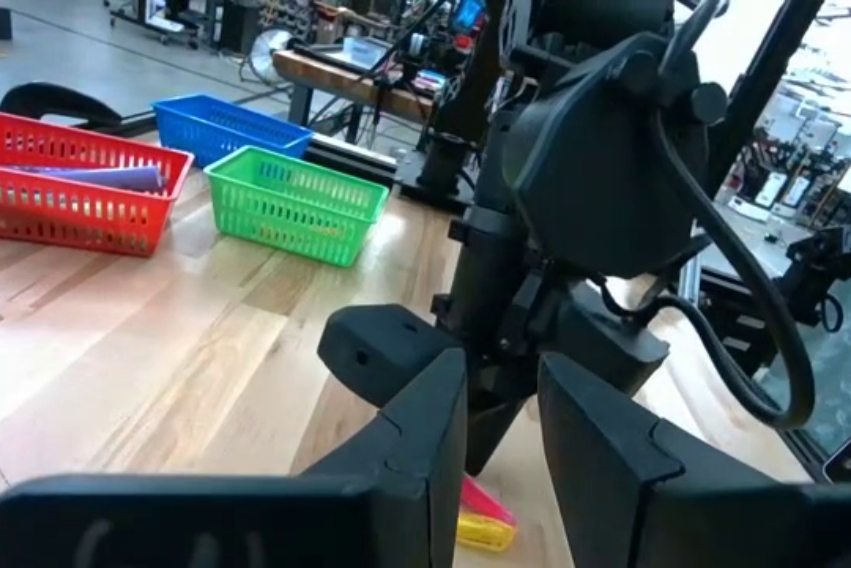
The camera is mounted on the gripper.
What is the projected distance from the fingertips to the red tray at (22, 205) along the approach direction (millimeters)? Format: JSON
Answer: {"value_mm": 251}
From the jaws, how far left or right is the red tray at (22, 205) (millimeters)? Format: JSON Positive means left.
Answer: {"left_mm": 318}
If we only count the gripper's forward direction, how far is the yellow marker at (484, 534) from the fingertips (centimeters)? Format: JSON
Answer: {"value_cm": 11}
